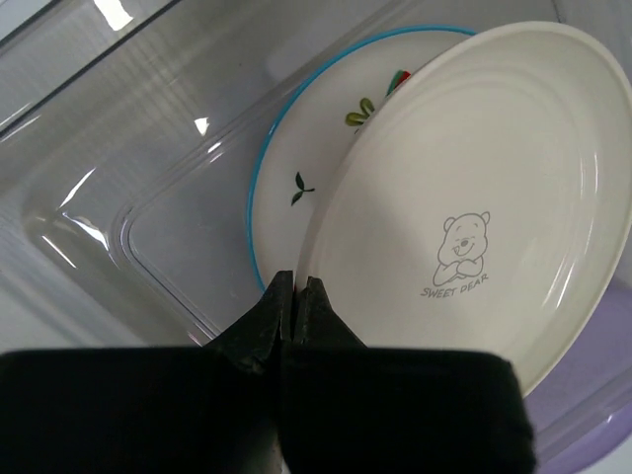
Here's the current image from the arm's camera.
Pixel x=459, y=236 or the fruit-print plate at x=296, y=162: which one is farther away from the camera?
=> fruit-print plate at x=296, y=162
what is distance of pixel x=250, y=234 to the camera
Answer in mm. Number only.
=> 229
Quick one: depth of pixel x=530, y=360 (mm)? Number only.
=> 215
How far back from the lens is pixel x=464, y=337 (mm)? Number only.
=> 205
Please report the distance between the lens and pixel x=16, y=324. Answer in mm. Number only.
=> 216
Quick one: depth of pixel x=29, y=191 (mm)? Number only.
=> 195
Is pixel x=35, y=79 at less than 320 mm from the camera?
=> yes
